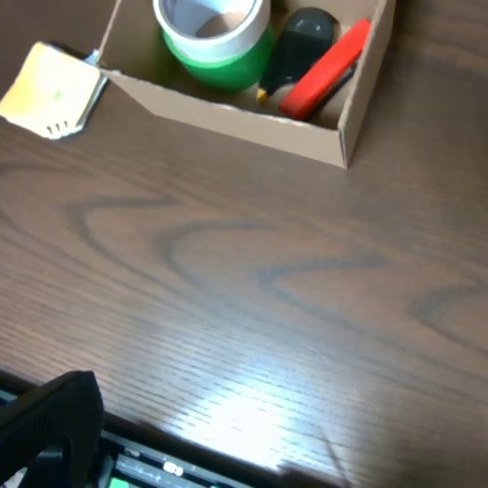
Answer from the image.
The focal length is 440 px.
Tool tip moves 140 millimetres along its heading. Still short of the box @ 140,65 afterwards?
yes
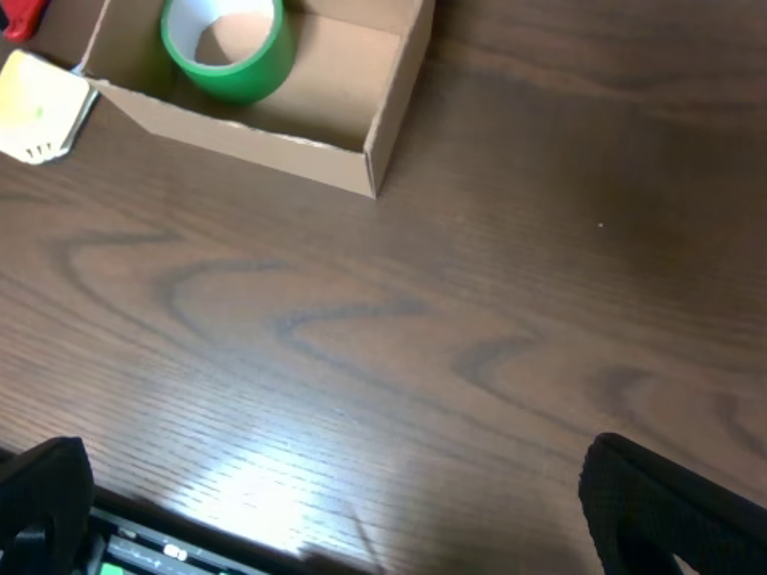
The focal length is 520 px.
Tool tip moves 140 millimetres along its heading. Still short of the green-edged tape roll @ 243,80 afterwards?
yes
